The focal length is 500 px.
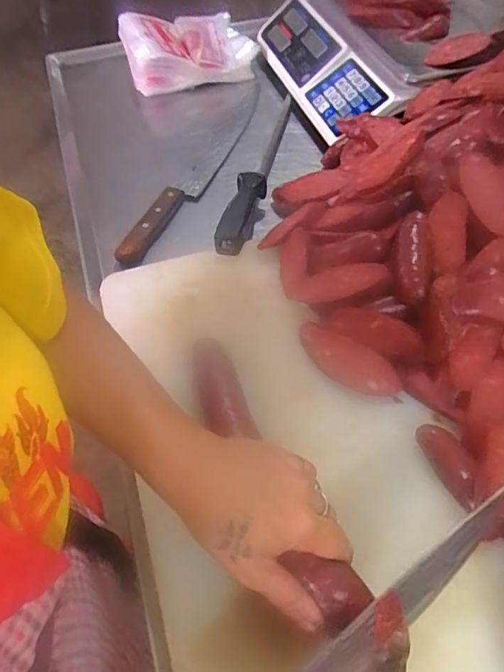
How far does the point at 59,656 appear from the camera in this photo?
297mm

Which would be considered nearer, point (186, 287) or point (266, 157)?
point (186, 287)

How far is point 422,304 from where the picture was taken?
0.440 m

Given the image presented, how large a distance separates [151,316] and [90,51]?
60.1cm

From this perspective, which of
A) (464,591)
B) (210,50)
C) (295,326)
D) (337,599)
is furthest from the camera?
(210,50)

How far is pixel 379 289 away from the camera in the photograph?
0.460m

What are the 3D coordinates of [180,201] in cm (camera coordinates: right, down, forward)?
(-8.9, -16.8, 62.1)

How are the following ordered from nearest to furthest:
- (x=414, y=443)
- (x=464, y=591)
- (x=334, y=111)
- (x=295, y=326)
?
(x=464, y=591) < (x=414, y=443) < (x=295, y=326) < (x=334, y=111)

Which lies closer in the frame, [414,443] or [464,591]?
[464,591]

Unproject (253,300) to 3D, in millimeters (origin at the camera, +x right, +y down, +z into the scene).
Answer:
(1, -35, 499)

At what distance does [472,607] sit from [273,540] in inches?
6.26

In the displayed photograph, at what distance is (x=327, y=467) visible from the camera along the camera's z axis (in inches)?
16.05

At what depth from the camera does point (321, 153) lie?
676 millimetres

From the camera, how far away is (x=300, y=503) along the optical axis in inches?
11.70

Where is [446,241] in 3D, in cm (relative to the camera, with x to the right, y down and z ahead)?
(17.6, -8.6, 45.2)

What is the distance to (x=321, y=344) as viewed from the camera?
0.457m

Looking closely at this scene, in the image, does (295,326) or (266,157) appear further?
(266,157)

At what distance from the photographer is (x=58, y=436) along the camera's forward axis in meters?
0.241

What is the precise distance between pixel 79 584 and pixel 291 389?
0.726 feet

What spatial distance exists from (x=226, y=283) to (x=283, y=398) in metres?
0.141

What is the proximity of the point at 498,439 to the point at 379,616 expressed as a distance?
0.168 metres

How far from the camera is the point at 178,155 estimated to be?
2.263 feet

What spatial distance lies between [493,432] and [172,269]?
1.109 ft
